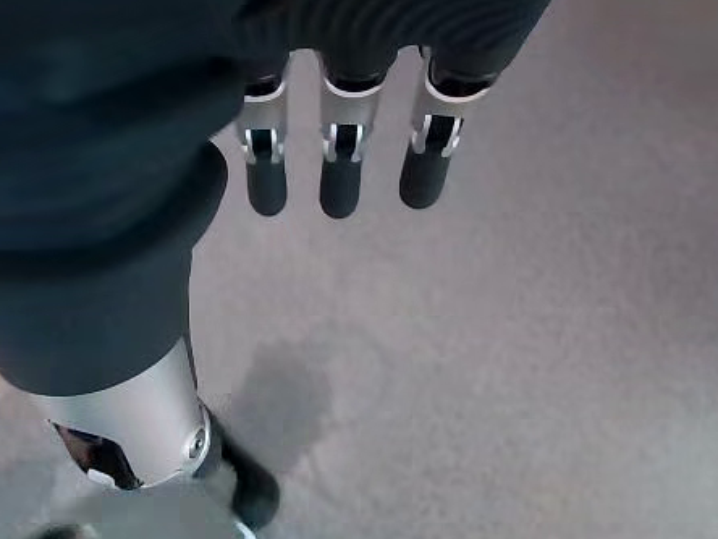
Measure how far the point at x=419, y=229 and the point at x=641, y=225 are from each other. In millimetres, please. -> 243
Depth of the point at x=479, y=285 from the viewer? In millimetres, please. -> 565
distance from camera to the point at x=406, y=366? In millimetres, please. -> 522
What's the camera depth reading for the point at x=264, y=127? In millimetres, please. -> 157
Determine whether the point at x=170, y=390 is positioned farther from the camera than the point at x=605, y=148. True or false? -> False
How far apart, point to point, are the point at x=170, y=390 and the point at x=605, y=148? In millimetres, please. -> 639
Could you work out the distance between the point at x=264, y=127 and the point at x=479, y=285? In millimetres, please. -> 441
